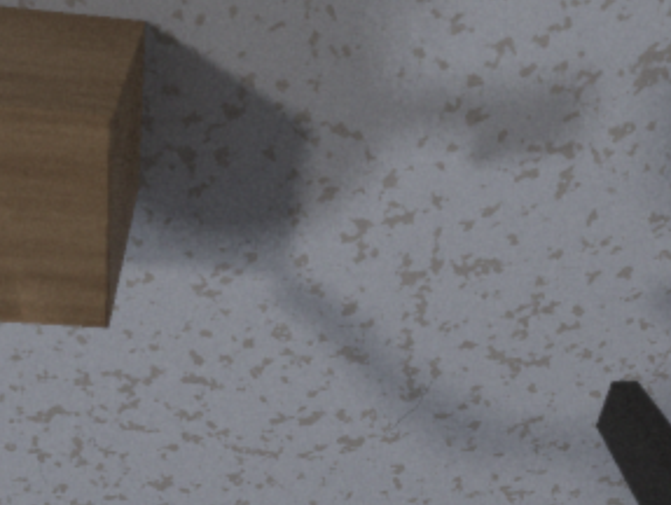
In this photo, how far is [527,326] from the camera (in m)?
0.247

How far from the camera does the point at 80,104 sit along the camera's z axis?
12.2 cm

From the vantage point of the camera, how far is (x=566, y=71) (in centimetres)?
19.6

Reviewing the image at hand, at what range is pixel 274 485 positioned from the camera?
0.276 meters

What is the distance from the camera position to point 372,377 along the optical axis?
25.1 cm

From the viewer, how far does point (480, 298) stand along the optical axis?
23.7 centimetres
